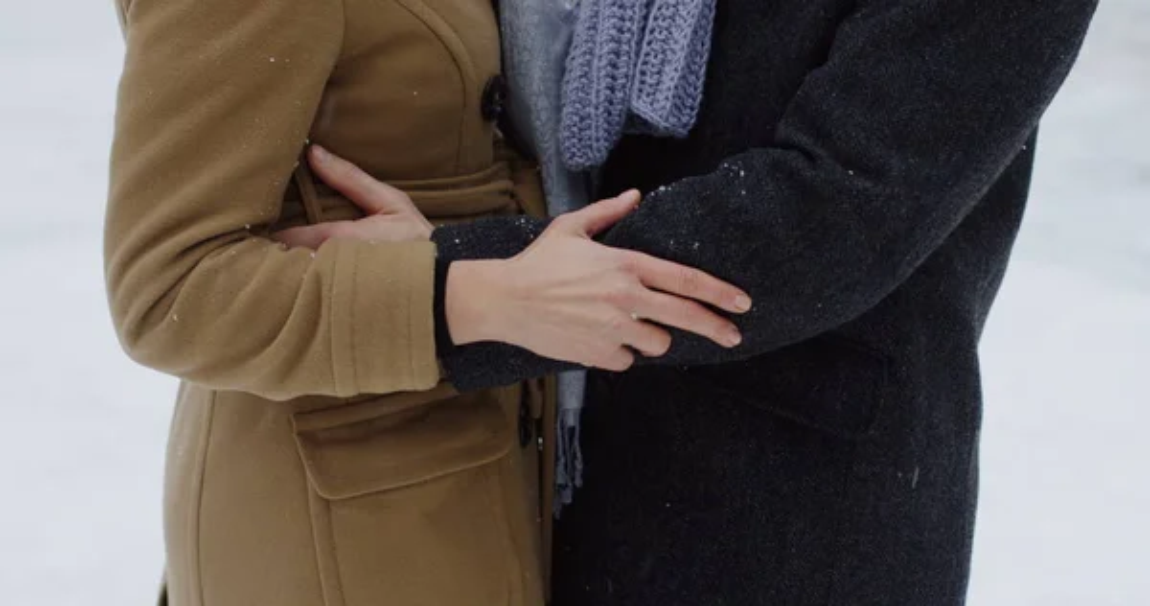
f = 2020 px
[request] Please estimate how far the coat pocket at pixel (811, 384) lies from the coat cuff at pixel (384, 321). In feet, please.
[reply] 1.0 feet
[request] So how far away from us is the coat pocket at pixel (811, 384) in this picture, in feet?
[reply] 4.6 feet
